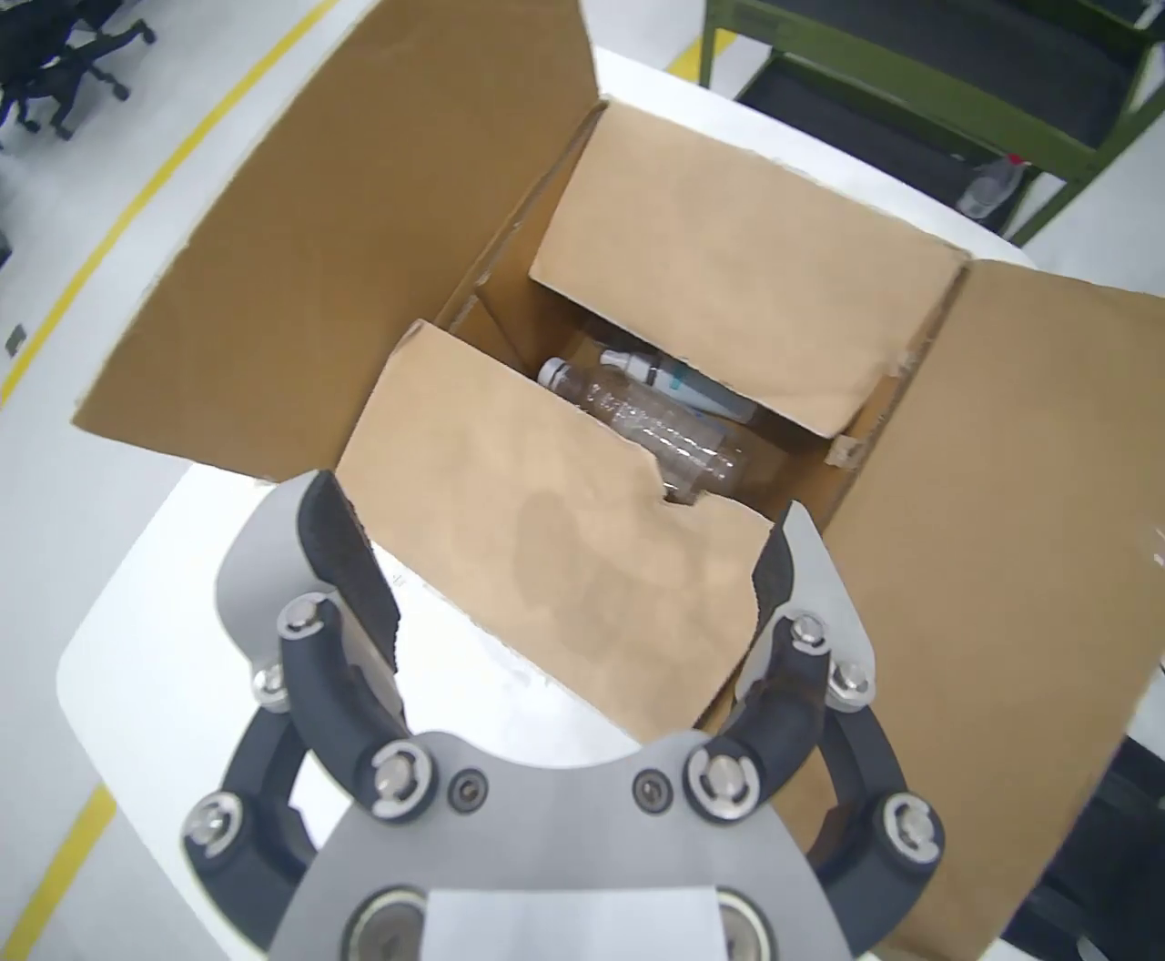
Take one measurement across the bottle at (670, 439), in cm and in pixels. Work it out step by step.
True span ≈ 15.3 cm
Edges: (591, 368), (731, 493)
Apparent span = √((731 - 591)² + (493 - 368)²) = 188 px
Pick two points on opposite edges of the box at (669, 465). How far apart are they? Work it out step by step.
True span ≈ 30.3 cm
Edges: (542, 666), (839, 197)
Apparent span = √((839 - 542)² + (666 - 197)²) = 555 px
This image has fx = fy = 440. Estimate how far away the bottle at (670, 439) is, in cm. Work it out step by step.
Distance from the camera = focal length · true span / apparent span = 440 · 15.3 / 188 = 35.8 cm
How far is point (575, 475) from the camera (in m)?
0.223
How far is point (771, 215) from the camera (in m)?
0.246
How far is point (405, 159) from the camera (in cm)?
19.7
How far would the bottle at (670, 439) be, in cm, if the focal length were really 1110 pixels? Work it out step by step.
Distance from the camera = focal length · true span / apparent span = 1110 · 15.3 / 188 = 90.3 cm
